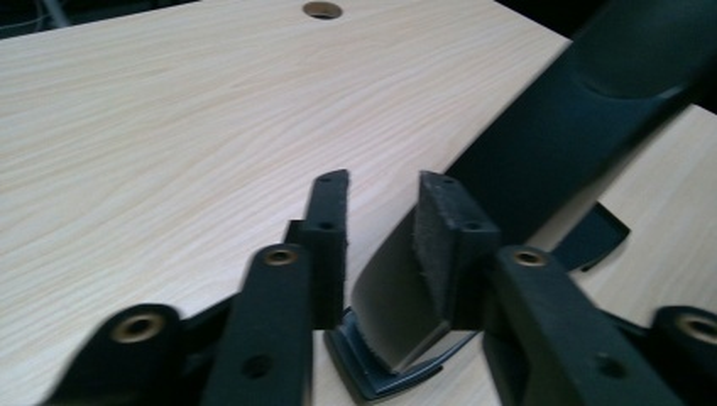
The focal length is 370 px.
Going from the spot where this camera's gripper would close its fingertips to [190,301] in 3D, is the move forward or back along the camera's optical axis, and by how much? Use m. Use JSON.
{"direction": "forward", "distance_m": 0.096}

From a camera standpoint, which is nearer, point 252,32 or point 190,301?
point 190,301

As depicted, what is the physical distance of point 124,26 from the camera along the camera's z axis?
374mm

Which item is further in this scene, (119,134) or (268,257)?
(119,134)

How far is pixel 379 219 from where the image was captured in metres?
0.260

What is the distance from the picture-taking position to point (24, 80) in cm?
30.6

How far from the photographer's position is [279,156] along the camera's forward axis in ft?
0.941

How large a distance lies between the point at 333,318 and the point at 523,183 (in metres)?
0.063

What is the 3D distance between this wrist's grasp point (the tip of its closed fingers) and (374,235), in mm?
141

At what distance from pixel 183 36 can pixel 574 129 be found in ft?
1.296

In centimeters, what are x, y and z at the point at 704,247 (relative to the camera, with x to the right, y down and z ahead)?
(26.7, 3.4, 28.1)

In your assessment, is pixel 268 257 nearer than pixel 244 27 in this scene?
Yes

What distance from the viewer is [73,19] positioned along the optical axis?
1.479 m

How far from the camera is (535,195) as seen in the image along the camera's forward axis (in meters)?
0.100

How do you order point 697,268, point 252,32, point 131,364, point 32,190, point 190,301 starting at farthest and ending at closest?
point 252,32 → point 697,268 → point 32,190 → point 190,301 → point 131,364

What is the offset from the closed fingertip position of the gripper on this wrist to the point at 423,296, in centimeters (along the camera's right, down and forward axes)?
(1.0, 2.7, 0.2)

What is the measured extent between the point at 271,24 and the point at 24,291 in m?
0.340

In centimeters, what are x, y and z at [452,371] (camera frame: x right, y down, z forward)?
(5.2, 9.3, 20.2)

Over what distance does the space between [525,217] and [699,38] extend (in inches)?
2.73

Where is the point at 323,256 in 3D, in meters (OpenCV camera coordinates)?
(-0.007, 0.011, 0.080)

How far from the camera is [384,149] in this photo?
30.6cm

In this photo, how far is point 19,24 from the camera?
1373mm

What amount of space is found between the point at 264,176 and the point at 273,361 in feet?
0.764

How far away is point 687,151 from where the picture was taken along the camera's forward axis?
1.173 ft

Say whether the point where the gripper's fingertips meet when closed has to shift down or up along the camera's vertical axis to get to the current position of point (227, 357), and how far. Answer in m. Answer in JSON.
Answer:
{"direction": "down", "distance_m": 0.019}

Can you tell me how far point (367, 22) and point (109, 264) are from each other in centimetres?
37.8

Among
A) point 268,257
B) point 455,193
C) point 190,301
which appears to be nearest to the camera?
point 268,257
